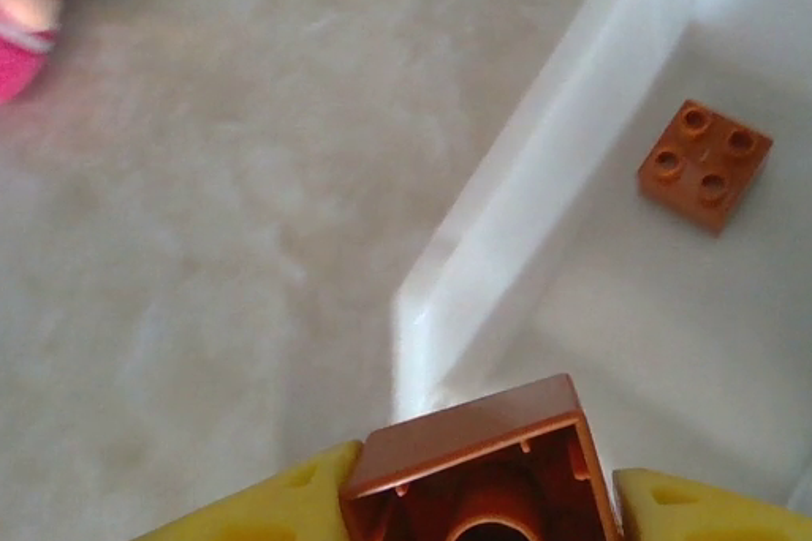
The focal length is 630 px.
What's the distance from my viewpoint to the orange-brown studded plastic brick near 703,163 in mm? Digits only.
198
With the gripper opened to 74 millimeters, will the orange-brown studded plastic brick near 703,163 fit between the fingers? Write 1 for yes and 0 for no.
1
